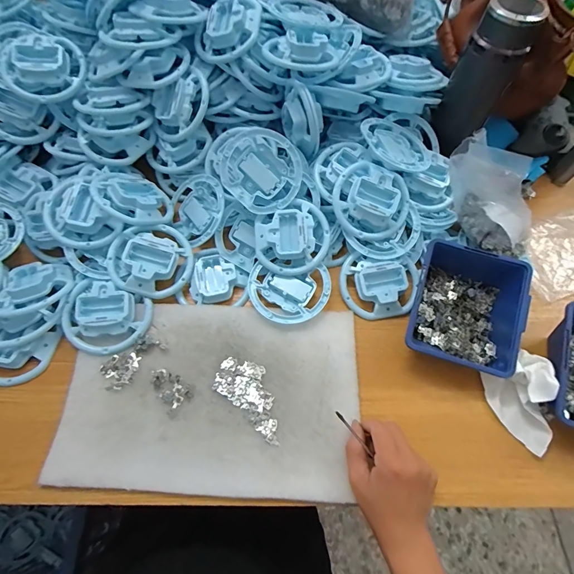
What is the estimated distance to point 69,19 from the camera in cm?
49.9

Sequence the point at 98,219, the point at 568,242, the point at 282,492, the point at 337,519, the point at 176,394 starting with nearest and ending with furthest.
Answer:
the point at 282,492, the point at 176,394, the point at 98,219, the point at 568,242, the point at 337,519

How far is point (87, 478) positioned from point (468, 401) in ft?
1.398

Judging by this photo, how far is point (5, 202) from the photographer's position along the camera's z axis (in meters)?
0.479

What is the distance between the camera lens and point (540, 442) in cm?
37.9

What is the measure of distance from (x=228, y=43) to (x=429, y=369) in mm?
505

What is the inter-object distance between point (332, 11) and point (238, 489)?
2.083ft

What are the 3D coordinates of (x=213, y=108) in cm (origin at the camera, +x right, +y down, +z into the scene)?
(-10.7, -25.8, 50.3)

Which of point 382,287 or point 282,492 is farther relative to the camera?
point 382,287

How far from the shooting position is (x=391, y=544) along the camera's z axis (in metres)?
0.317

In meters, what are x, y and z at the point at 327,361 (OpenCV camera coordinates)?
(0.049, 0.090, 0.419)

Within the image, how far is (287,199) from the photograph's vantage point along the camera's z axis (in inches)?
18.25

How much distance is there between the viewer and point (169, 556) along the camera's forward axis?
406 mm

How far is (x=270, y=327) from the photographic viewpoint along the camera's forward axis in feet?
1.427

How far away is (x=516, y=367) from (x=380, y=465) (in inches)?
7.68

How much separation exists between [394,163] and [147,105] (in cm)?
35.4

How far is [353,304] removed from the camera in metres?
0.452

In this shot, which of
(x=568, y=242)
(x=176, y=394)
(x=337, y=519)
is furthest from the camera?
(x=337, y=519)

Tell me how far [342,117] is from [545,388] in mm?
445

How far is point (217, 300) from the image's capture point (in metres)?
0.453

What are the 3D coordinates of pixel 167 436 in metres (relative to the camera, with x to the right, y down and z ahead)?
(-0.131, 0.163, 0.379)

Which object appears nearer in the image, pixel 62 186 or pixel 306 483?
pixel 306 483

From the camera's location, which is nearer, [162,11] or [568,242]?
[162,11]
